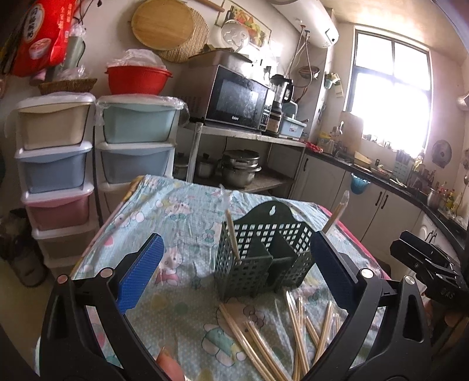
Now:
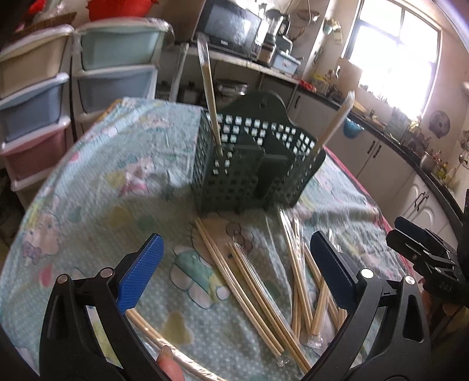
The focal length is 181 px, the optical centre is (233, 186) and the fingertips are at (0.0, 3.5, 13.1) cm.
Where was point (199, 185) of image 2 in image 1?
[222, 279]
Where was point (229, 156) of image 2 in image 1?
[246, 265]
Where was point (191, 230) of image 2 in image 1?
[216, 312]
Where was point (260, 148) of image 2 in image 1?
[269, 254]
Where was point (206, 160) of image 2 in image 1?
[228, 268]
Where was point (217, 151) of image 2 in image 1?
[237, 263]
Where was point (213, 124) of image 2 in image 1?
[232, 239]
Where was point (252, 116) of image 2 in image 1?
[263, 222]
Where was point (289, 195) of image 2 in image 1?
[295, 279]
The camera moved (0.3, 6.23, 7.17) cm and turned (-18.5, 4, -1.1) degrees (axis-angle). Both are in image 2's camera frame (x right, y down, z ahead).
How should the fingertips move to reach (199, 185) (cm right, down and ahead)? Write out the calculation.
Match in image 1: (222, 279)
Lens distortion: too large to triangulate
Depth ≈ 23.4 cm
Right of the camera = (x − centre x) × depth ÷ focal length = (199 − 233) × 23.4 ÷ 181 = -4.4 cm
Down from the camera = (y − centre y) × depth ÷ focal length = (185 − 186) × 23.4 ÷ 181 = -0.1 cm
Offset = (right, down, depth) − fingertips = (-4.4, -0.1, 23.4) − (0.0, 3.5, 13.1) = (-4.4, -3.6, 10.3) cm
Between the fingers? no
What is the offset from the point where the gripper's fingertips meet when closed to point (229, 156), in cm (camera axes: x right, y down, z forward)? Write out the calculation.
Match in image 1: (246, 265)
Lens distortion: too large to triangulate
Depth ≈ 19.4 cm
Right of the camera = (x − centre x) × depth ÷ focal length = (229 − 233) × 19.4 ÷ 181 = -0.4 cm
Down from the camera = (y − centre y) × depth ÷ focal length = (156 − 186) × 19.4 ÷ 181 = -3.2 cm
Offset = (right, down, depth) − fingertips = (-0.4, -3.2, 19.4) − (0.0, 3.5, 13.1) = (-0.4, -6.7, 6.3) cm
Between the fingers? no
